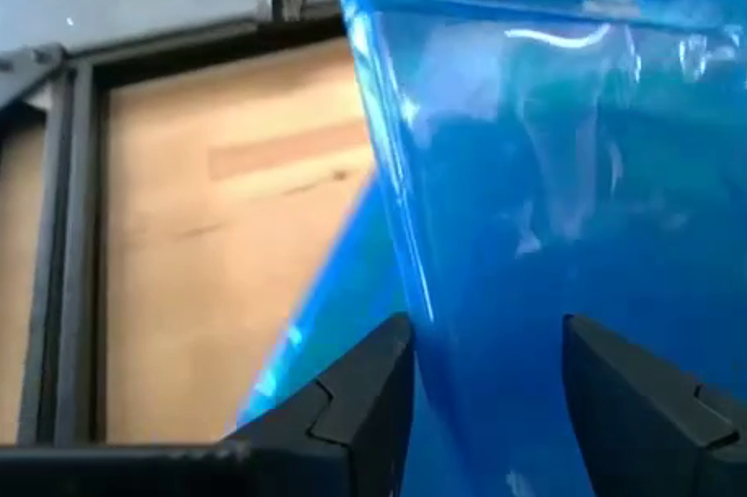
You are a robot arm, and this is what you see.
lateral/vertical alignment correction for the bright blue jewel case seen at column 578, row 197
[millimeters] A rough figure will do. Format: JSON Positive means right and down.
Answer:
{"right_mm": 21, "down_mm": -23}
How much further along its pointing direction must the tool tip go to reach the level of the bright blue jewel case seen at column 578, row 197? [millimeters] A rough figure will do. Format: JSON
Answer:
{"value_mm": 30}
